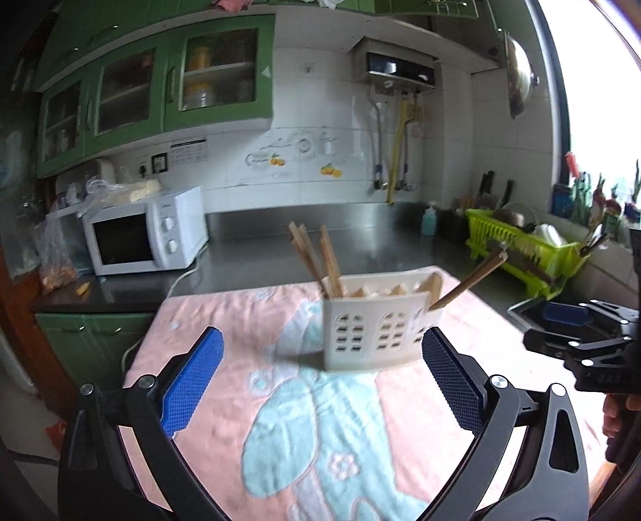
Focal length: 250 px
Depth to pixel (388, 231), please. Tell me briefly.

Somewhere near 1.139 meters.

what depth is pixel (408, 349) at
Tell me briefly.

0.358 meters.

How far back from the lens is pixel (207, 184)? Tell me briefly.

It's roughly 0.971 meters from the lens.

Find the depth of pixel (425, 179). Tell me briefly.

Pixel (425, 179) sits about 1.166 meters away.

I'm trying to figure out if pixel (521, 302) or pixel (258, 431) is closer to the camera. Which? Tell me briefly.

Pixel (258, 431) is nearer the lens.

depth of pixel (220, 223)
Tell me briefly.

Pixel (220, 223) sits about 1.035 meters away.

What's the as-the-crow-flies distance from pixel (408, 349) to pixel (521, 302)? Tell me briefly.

It comes to 0.468 meters.

